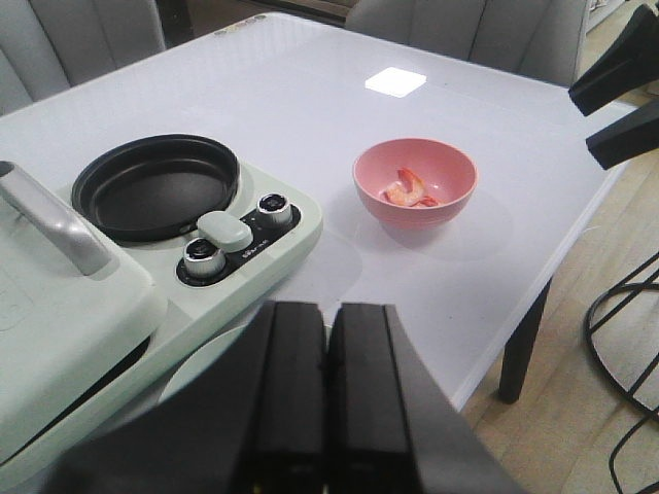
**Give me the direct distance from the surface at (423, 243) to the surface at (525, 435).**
90.4 centimeters

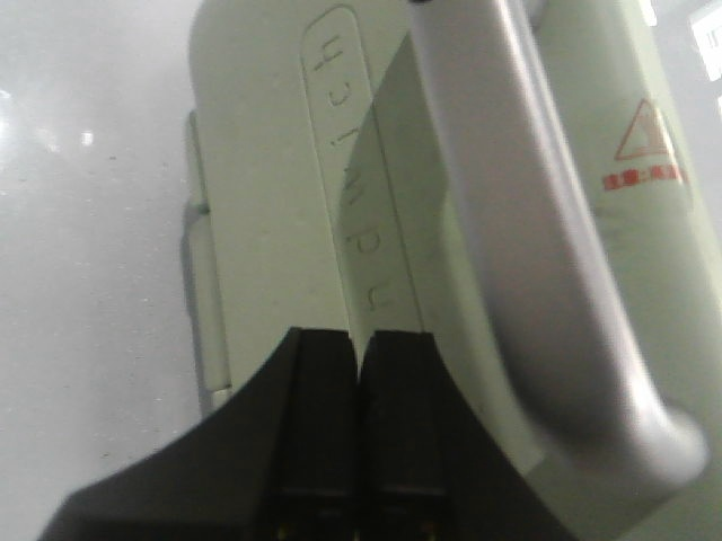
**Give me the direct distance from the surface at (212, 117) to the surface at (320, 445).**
17.5 centimeters

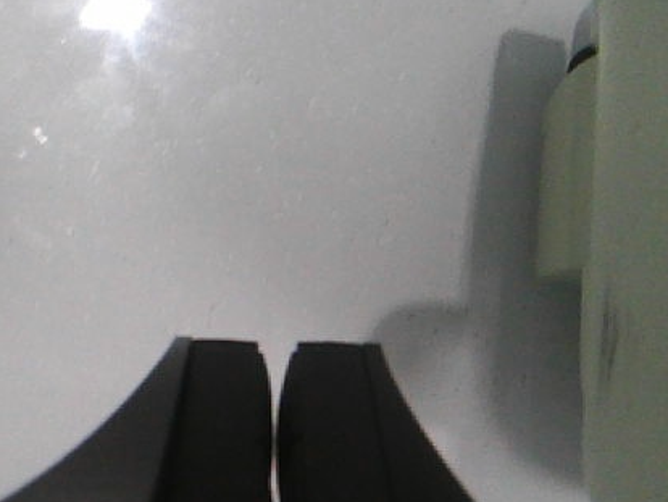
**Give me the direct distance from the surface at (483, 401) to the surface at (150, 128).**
17.4 centimeters

